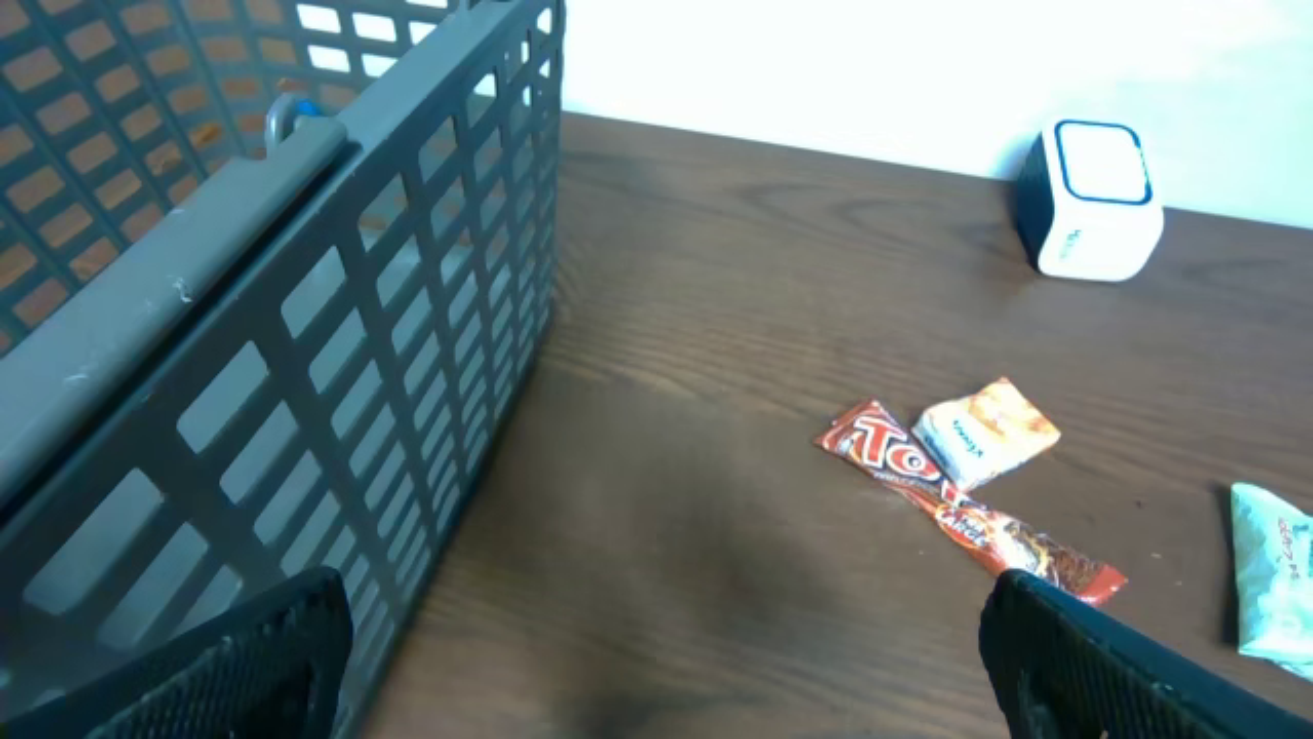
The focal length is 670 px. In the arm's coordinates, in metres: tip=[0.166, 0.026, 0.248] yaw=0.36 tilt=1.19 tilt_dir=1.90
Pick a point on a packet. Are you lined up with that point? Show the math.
Packet: pixel (868, 440)
Where the gripper would land, going straight down: below the image
Error right in the image: about 0.144 m
Error up in the image: about 0.204 m
Image right, in the arm's axes = (cos(yaw), sin(yaw)) = (cos(0.36), sin(0.36)) = (0.936, 0.352)
Image up, in the arm's axes = (-sin(yaw), cos(yaw)) = (-0.352, 0.936)
Move = error right * image right + error up * image up = 0.144 * (0.936, 0.352) + 0.204 * (-0.352, 0.936) = (0.063, 0.242) m
Target = tip + move = (0.166, 0.026) + (0.063, 0.242) = (0.229, 0.268) m
Length of the move = sqrt(0.063^2 + 0.242^2) = 0.250 m
Lined up (within 0.02 m)? 0.250 >= 0.02, so no
